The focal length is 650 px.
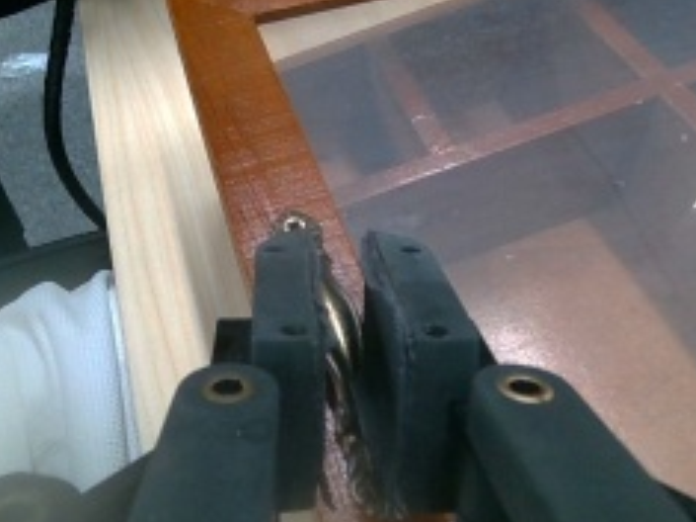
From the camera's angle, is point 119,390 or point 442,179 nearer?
point 442,179

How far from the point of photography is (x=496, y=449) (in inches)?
2.70

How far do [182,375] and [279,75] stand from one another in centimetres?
10.7

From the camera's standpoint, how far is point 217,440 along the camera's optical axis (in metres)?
0.062

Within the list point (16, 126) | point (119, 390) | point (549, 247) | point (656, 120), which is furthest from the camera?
point (16, 126)

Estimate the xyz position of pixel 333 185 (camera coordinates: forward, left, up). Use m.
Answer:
(0.182, 0.005, 0.021)

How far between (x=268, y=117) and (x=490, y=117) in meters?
0.067

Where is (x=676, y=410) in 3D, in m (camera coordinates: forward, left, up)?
(0.140, -0.067, -0.031)

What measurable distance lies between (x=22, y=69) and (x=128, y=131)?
1481 millimetres

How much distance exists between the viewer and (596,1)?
223mm

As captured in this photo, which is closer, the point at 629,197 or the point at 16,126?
the point at 629,197

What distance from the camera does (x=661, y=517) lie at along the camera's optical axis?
0.185 feet

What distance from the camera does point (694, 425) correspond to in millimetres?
137

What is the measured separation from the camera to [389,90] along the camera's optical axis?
0.664 ft

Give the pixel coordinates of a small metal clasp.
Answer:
(336, 327)

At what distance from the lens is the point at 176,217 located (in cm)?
26.1

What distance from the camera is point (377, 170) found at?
0.612ft
